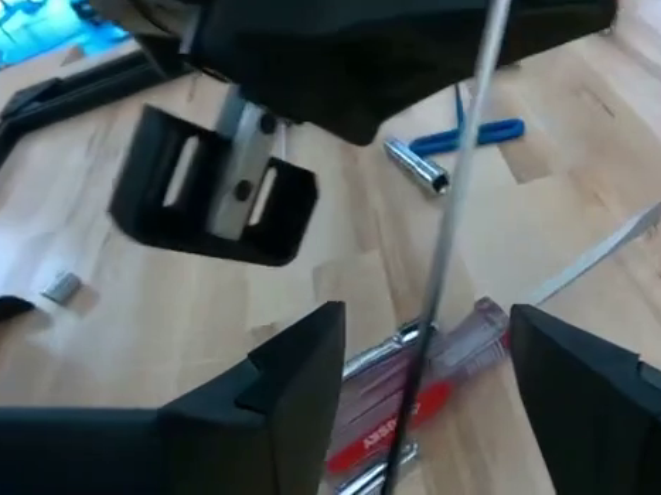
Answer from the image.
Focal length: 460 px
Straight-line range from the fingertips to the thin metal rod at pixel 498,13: 0.068 m.
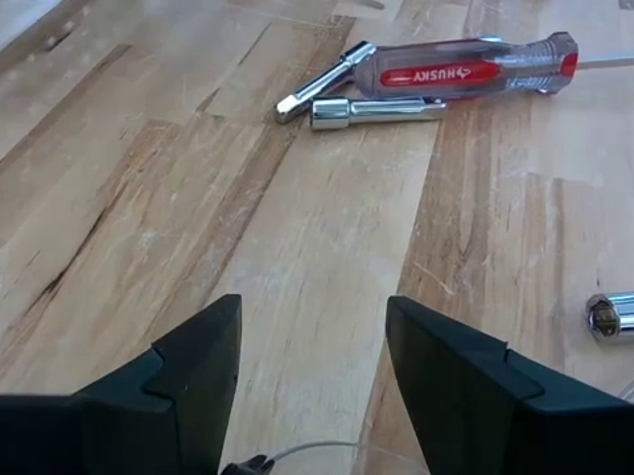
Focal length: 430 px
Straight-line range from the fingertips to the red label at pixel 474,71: 0.174 m.
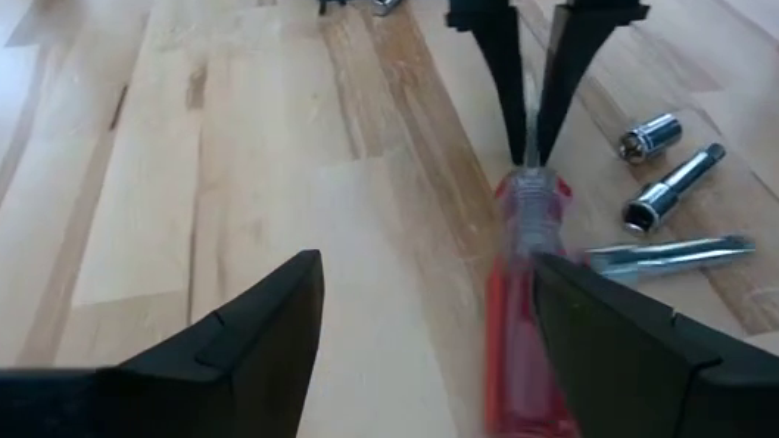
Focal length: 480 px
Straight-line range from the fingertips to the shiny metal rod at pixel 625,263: 0.116 m.
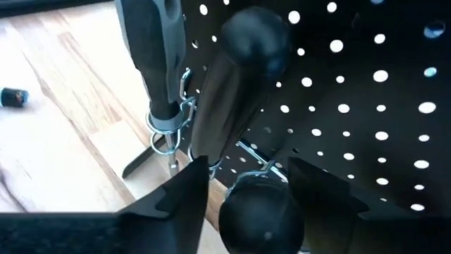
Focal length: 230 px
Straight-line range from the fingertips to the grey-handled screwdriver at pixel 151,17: 0.080 m.
